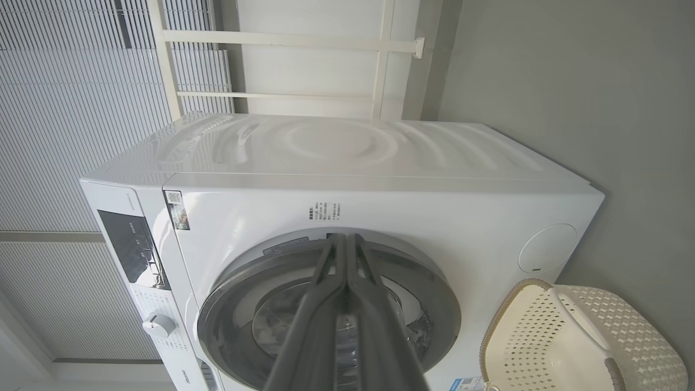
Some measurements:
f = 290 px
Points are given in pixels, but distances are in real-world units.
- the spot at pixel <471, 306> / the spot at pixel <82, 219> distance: 1.662 m
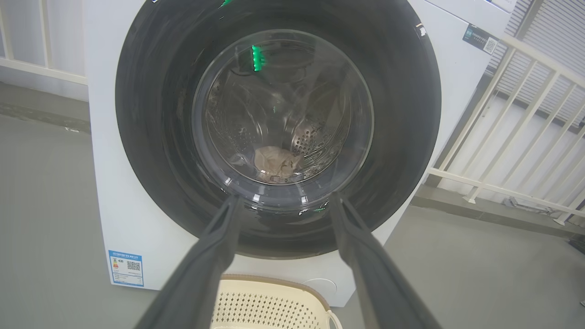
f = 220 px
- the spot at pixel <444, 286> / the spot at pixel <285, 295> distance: 0.625 m
